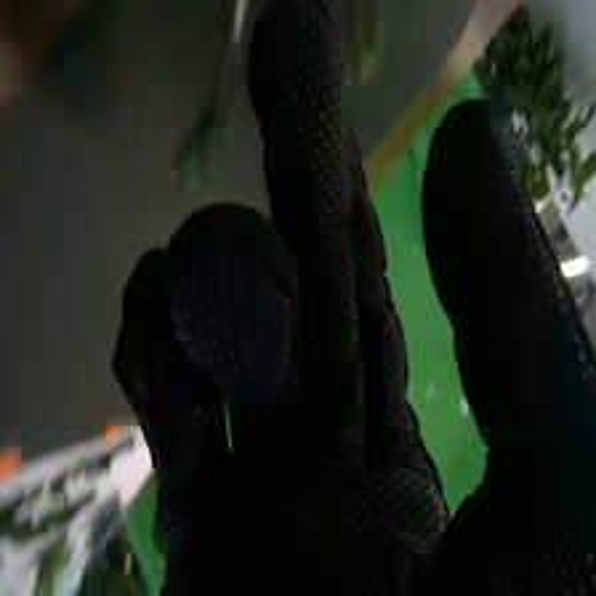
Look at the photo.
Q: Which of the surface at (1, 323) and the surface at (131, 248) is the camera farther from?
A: The surface at (131, 248).
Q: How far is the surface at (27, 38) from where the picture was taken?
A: Approximately 3.3 in.
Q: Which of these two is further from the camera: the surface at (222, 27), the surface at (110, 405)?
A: The surface at (110, 405).
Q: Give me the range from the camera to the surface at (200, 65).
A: Approximately 5.0 in.
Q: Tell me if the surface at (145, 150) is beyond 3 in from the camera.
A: Yes.
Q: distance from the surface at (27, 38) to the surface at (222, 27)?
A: Approximately 2.5 in.
